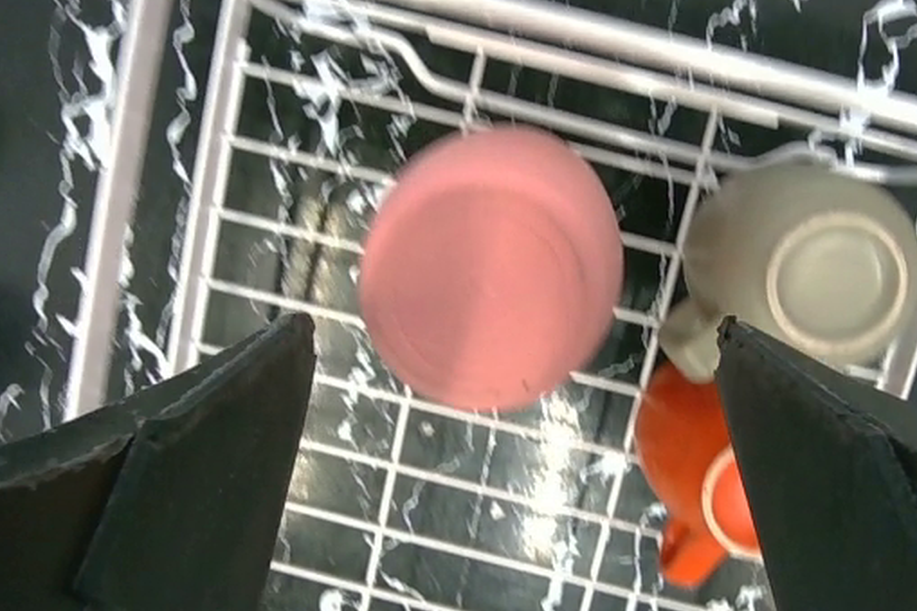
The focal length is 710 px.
1. The gripper should line up with the dish rack seen at (377, 9); which way should it move sideways?
left
2. If the robot picked up the dish rack seen at (377, 9), which horizontal direction would it need to carry it to reach the cup seen at (802, 249)?
right
3. In the direction the gripper is pointing, would moving 10 inches take the fingertips beyond the dish rack seen at (377, 9)? True or false?
True.
4. Direction in the image for moving the dish rack seen at (377, 9) to the cup seen at (802, 249)? Answer up or down.
down
5. If the gripper travels 1 inch the way it's pointing, do its fingertips stop short of the point level with the cup seen at (802, 249)? True or false?
True.
